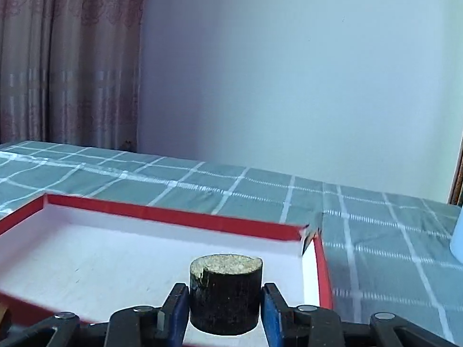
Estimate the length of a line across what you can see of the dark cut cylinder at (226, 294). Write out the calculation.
Real size ~ 3.3 cm
Opposite edges: (226, 254), (226, 335)
Size in the image = 335 - 254 = 81 px
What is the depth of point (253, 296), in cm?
13.1
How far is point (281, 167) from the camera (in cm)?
120.1
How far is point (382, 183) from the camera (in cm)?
103.8
